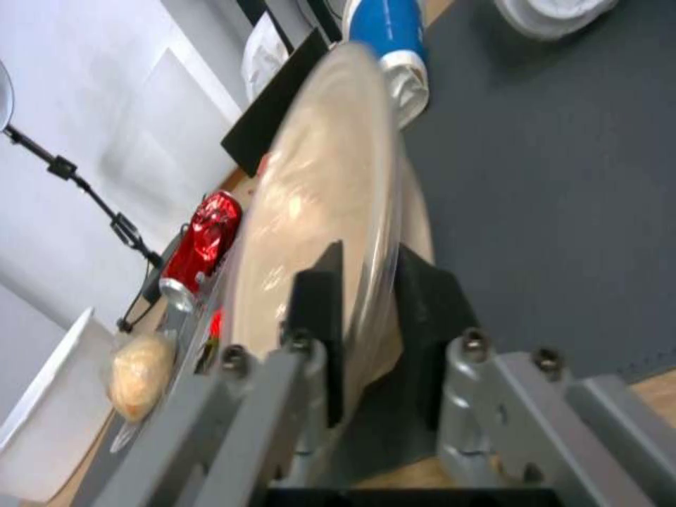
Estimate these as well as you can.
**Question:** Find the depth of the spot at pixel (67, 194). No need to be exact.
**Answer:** 35 in

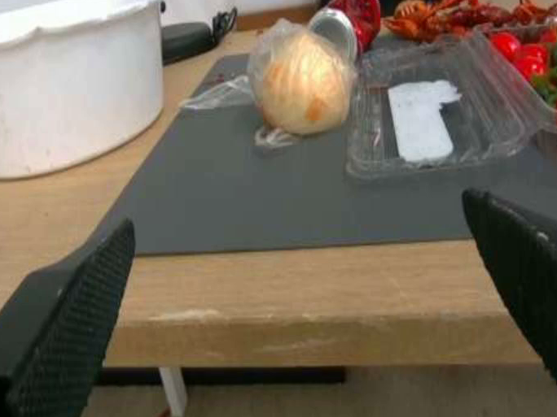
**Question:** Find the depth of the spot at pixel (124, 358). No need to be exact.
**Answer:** 8 in

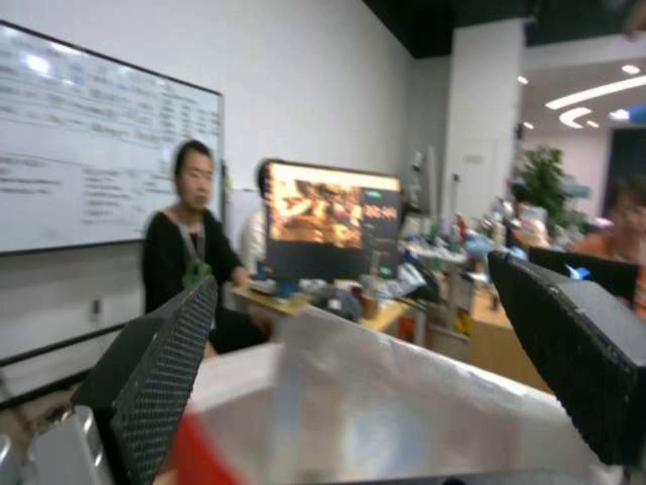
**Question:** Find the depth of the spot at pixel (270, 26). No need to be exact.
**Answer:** 125 in

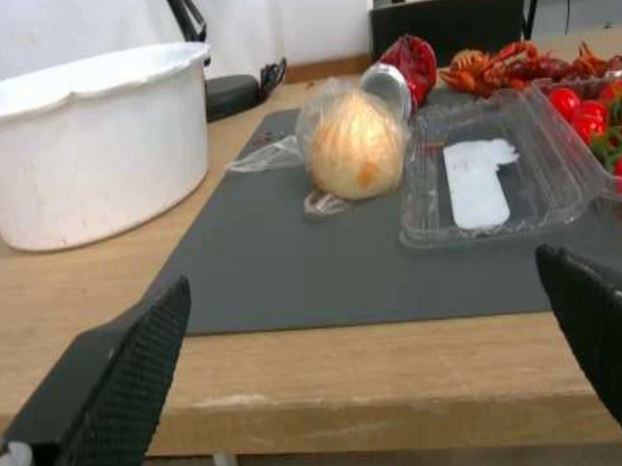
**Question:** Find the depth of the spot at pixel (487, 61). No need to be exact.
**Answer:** 19 in

